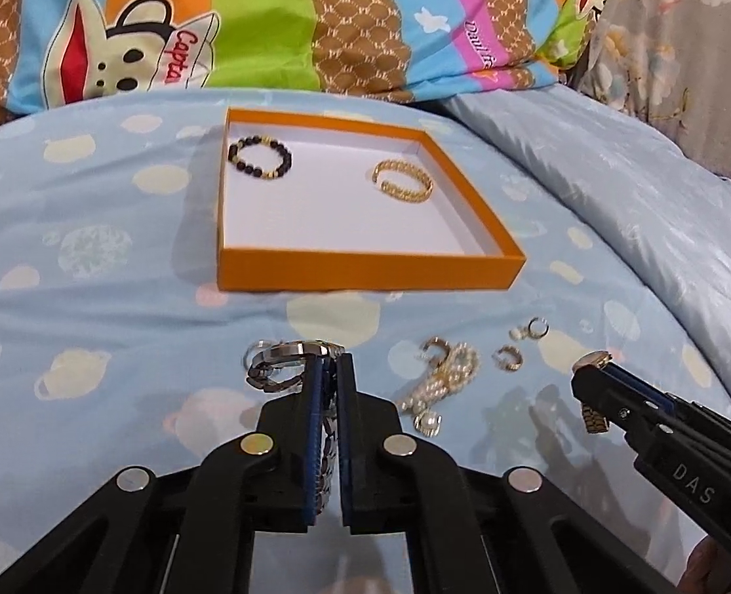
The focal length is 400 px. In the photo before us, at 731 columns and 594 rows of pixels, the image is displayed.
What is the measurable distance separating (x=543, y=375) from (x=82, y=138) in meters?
0.428

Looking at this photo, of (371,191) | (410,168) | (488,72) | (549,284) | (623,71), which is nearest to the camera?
(549,284)

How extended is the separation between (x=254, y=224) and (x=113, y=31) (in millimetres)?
311

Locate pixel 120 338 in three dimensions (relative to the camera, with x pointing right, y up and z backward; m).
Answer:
(-0.126, -0.024, -0.180)

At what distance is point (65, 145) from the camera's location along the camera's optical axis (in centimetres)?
27.0

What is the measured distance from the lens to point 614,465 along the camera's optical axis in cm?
20.5

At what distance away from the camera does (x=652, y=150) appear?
2.479ft

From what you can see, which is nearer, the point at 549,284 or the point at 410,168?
the point at 549,284

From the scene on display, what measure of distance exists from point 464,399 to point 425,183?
22.6 cm

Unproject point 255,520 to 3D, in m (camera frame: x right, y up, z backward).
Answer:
(-0.020, -0.045, -0.068)

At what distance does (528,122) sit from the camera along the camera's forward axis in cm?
52.7

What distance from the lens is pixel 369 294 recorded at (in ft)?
0.820

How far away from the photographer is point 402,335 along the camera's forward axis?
0.236m

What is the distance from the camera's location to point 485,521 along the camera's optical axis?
0.068 meters

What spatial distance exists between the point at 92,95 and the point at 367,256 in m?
0.376

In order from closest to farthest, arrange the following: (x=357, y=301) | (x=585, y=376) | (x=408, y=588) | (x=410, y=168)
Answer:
1. (x=408, y=588)
2. (x=585, y=376)
3. (x=357, y=301)
4. (x=410, y=168)

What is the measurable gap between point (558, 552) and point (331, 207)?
11.34 inches

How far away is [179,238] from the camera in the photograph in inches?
9.43

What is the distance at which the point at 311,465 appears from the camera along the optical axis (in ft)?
0.253

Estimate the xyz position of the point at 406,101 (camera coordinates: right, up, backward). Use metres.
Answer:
(0.064, 0.277, -0.527)

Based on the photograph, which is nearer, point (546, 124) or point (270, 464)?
point (270, 464)

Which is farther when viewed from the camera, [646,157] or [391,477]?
[646,157]

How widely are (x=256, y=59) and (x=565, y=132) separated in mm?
484
